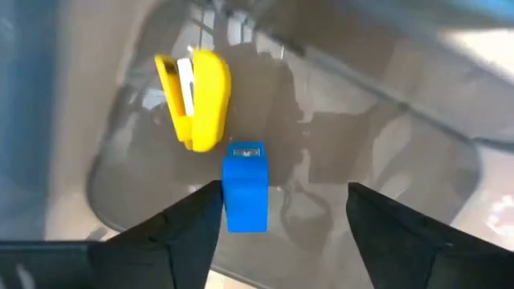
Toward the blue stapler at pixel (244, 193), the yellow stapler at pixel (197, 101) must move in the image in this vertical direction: down.
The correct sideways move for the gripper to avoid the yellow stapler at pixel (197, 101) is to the right.
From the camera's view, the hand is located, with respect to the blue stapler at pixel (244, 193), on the right.
